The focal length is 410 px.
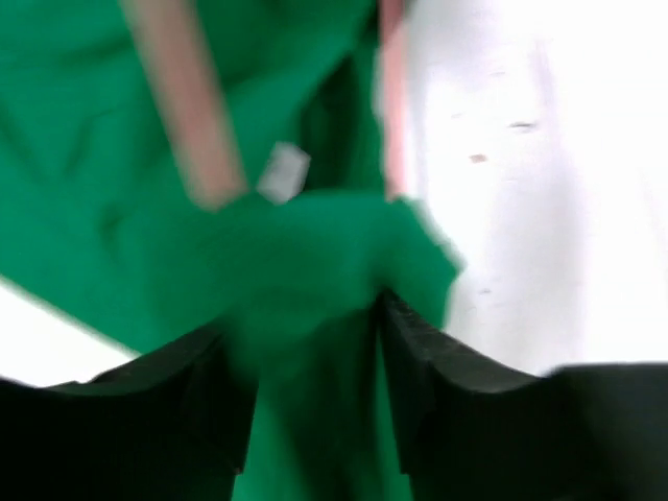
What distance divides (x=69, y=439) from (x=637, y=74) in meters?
0.263

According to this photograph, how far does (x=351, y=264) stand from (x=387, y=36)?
0.487 feet

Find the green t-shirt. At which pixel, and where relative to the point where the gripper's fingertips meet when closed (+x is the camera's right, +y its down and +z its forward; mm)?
[303, 271], offset (-4, -12, -29)

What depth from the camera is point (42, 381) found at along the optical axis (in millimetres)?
260

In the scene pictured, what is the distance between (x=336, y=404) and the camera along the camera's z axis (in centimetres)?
13.3

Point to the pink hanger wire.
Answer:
[188,115]

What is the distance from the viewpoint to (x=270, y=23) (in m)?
0.189

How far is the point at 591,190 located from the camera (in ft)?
0.689

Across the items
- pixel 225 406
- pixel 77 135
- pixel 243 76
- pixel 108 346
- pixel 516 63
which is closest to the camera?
pixel 225 406

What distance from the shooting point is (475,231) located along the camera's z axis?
21.8 cm

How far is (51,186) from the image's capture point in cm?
23.3

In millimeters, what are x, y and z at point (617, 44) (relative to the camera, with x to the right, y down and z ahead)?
(139, -105, 201)

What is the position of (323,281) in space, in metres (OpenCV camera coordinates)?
(-0.004, 0.007, 0.122)

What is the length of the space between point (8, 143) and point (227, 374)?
22.7 cm

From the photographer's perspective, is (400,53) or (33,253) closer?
(400,53)

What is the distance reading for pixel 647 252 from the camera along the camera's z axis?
0.212m

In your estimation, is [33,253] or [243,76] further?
[33,253]

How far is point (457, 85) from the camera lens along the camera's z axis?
0.211m

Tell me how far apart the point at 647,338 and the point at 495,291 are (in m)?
0.085
